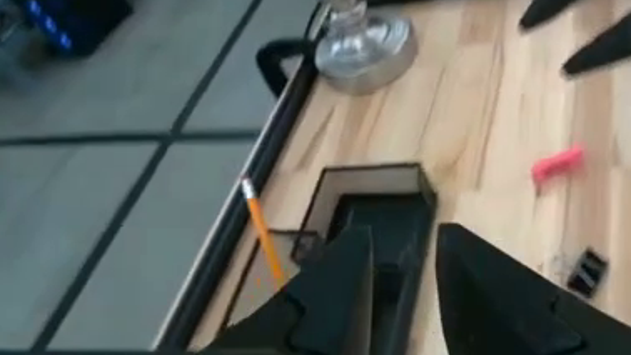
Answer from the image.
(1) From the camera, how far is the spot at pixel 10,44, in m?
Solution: approx. 3.27m
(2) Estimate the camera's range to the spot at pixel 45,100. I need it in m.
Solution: approx. 3.08m
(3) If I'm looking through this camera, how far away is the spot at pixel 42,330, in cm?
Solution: approx. 191cm
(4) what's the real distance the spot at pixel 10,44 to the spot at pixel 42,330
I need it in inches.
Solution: approx. 82in
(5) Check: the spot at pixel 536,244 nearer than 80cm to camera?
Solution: yes
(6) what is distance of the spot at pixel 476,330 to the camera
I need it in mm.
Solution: approx. 79mm
